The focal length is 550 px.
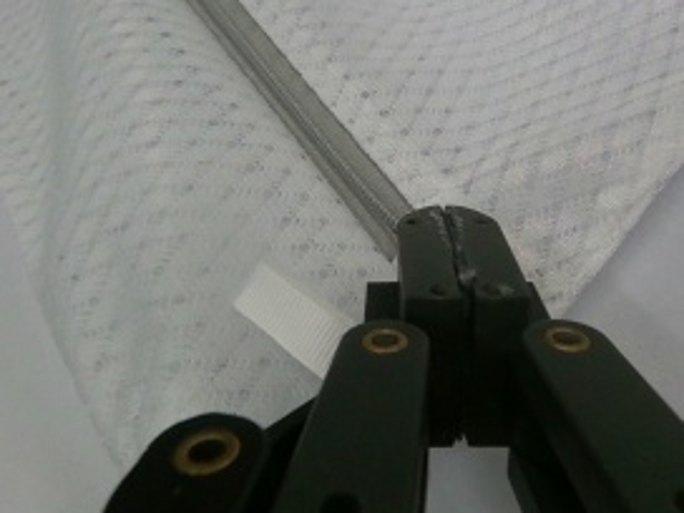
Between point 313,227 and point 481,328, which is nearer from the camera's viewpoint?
point 481,328

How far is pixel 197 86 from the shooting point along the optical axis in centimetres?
14.0

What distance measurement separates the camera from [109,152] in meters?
0.14

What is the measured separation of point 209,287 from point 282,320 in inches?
0.64

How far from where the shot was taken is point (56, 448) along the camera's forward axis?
0.12 meters

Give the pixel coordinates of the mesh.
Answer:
(584, 66)

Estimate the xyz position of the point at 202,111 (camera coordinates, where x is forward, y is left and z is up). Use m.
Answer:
(0.133, 0.033, 0.034)

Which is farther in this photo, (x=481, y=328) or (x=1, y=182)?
(x=1, y=182)

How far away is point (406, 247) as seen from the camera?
87 mm

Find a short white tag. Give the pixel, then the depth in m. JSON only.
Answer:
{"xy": [287, 320], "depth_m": 0.097}

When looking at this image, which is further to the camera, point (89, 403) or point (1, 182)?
point (1, 182)

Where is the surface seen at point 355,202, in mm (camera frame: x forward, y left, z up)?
(108, -3, 11)

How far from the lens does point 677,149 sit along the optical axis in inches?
4.19

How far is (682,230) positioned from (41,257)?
144mm

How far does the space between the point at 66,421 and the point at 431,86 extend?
0.370 ft

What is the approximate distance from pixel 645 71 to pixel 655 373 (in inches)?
2.74

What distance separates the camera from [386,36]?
0.478ft

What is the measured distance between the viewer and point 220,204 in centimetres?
11.4

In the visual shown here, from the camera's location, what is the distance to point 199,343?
10.0 centimetres
